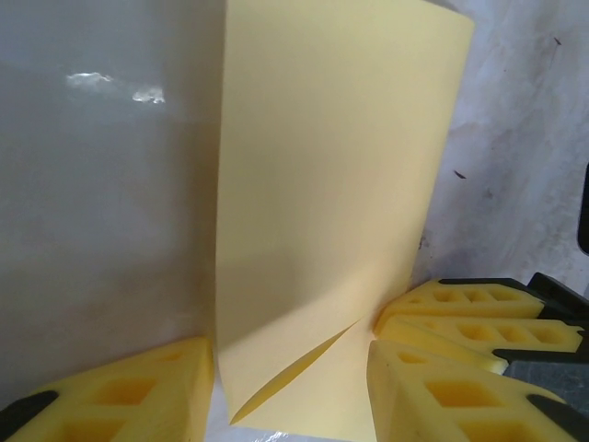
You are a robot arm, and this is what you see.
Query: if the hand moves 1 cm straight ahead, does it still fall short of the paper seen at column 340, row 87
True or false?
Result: True.
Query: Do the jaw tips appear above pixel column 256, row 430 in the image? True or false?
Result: True.
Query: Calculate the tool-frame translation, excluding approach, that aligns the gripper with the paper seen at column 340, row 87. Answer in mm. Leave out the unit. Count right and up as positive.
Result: (13, 63)
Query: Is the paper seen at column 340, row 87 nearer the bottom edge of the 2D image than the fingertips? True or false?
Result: False.
